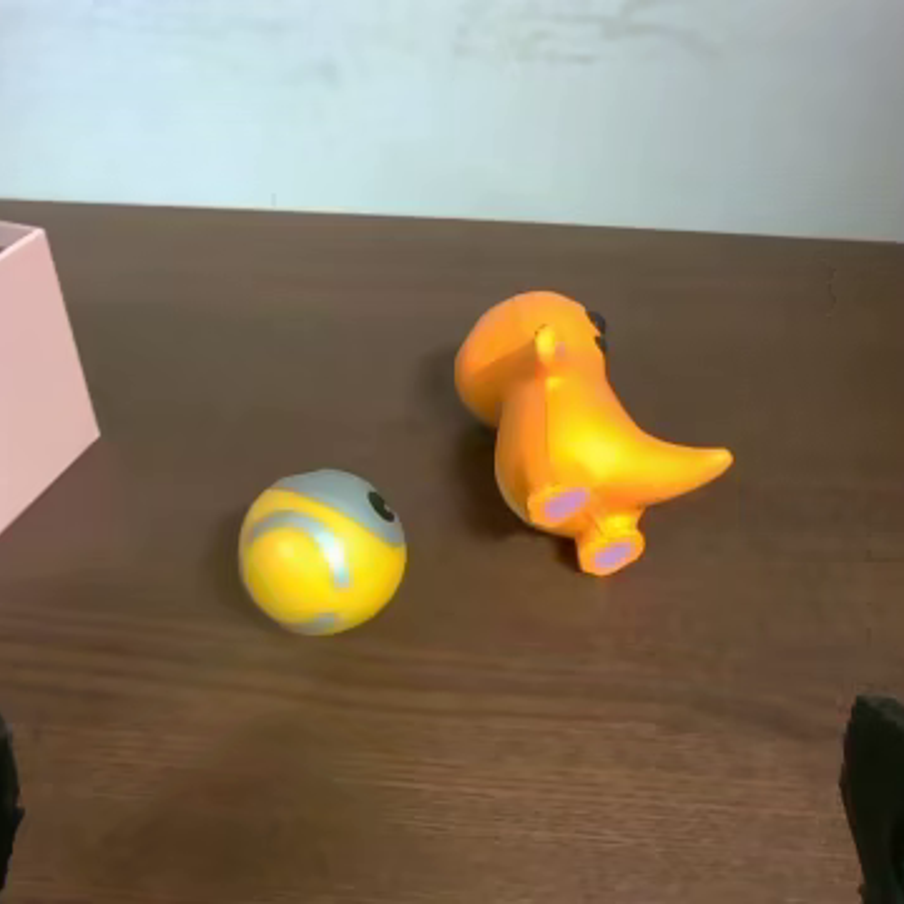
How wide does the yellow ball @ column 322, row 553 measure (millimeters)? Best guess: 58 millimeters.
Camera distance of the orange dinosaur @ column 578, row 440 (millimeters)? About 309 millimeters from the camera.
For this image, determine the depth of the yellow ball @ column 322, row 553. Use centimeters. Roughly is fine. The yellow ball @ column 322, row 553 sits about 28 centimeters away.
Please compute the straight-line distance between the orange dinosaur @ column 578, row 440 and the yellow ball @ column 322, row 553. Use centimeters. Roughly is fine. My estimate is 11 centimeters.
